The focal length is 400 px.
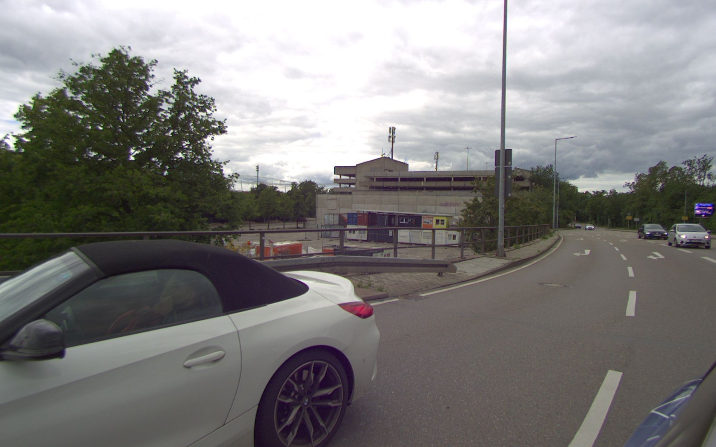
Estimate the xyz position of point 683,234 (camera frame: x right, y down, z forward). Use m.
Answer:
(19.62, 0.65, 24.73)

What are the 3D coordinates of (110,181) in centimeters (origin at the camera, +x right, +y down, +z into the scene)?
(-949, -155, 1490)

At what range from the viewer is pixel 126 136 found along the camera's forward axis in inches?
627

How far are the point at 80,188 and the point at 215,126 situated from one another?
6088 mm

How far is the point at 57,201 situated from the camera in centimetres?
1585

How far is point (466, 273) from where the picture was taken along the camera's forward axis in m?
10.6

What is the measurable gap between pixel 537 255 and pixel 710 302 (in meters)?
9.71

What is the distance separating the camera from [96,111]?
1489cm

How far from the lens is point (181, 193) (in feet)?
58.7

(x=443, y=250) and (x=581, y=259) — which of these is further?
(x=443, y=250)

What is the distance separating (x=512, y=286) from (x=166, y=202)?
12.6 metres

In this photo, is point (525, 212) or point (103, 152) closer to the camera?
point (103, 152)

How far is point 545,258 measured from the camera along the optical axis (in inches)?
640

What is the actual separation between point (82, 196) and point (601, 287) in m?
16.7

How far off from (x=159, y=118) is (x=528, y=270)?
604 inches

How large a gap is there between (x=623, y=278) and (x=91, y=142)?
17585 mm

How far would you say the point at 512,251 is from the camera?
1675 cm

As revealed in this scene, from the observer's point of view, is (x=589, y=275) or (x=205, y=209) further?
(x=205, y=209)

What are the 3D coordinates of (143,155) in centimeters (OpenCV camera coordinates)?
(-923, -283, 1677)

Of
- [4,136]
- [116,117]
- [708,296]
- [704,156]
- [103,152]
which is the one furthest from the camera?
[704,156]

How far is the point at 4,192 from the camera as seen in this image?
18.9 meters

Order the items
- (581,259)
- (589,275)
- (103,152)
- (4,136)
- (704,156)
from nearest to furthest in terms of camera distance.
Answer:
(589,275) → (103,152) → (581,259) → (4,136) → (704,156)

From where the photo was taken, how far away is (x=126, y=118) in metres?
17.8
